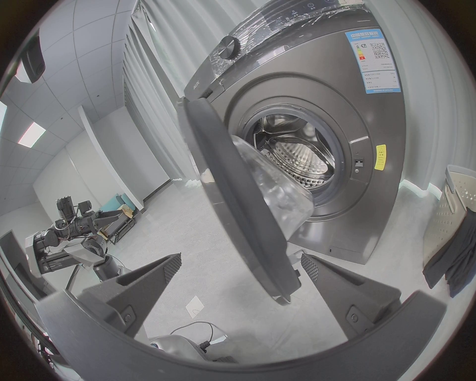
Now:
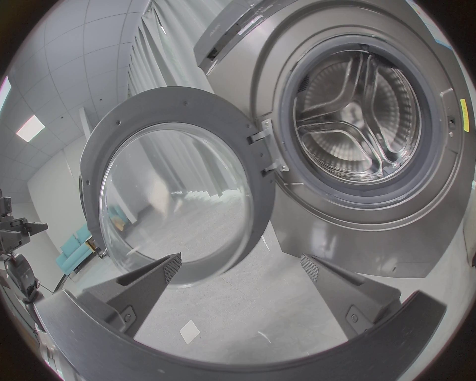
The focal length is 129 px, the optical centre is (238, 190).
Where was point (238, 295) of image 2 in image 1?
[226, 257]
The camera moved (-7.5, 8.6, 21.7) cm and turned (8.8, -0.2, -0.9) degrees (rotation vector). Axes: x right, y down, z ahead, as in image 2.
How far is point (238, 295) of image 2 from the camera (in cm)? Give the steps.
Same point in image 1: (226, 257)
Lens distortion: too large to triangulate
Estimated depth ≈ 43.8 cm
